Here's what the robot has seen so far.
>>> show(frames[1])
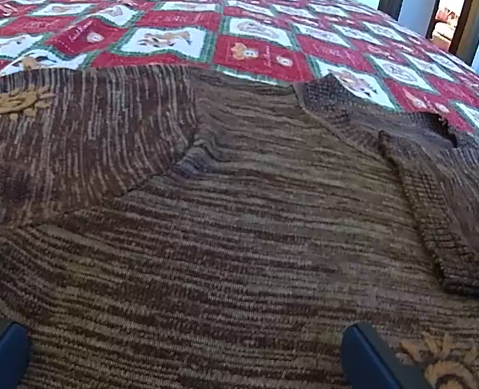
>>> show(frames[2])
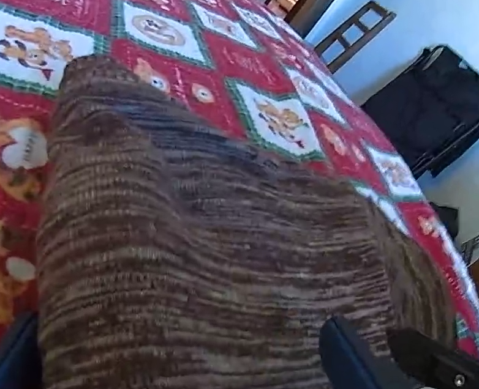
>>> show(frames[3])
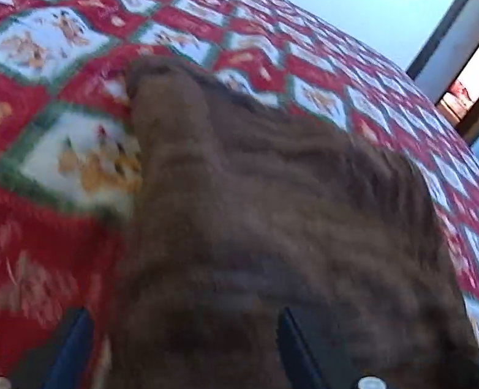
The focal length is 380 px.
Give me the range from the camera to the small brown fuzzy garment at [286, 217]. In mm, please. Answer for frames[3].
~177 mm
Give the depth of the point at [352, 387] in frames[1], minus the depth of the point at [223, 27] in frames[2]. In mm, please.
-320 mm
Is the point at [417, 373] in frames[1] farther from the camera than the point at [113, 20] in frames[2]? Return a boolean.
false
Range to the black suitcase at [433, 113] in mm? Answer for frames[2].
~1628 mm
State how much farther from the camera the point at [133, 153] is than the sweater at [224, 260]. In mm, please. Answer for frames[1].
~37 mm
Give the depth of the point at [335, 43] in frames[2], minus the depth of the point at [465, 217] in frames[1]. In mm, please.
1575 mm
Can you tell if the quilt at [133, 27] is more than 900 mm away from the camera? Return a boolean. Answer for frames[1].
false
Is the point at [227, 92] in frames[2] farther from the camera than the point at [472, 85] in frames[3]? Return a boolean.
false
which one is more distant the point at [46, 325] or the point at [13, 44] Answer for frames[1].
the point at [13, 44]
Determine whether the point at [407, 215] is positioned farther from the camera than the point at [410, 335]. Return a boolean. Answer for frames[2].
true
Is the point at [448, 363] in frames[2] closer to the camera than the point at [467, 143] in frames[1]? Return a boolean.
true
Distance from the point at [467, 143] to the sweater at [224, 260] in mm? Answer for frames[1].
~254 mm
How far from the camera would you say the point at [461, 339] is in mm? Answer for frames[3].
~169 mm
